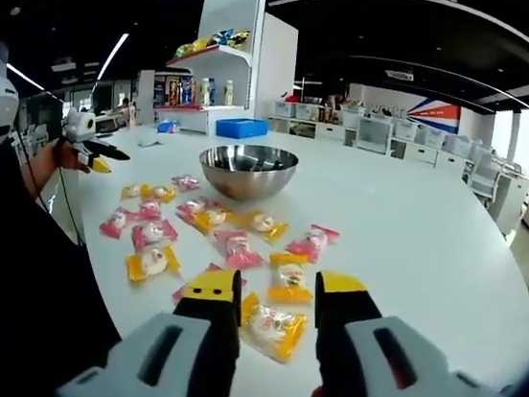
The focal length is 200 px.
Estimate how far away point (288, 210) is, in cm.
39.0
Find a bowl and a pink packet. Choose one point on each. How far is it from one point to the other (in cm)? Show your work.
Bowl: pixel (245, 173), depth ≈ 31.8 cm
Pink packet: pixel (318, 238), depth ≈ 28.9 cm
Difference across the image ≈ 14.9 cm
Depth difference = 31.8 − 28.9 = 2.9 cm
Total distance = √(difference across the image² + depth difference²) = √(14.9² + 2.9²) = 15.2 cm
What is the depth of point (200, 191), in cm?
43.7
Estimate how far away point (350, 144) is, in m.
2.406
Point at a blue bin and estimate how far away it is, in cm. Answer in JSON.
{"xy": [241, 128], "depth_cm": 104.6}
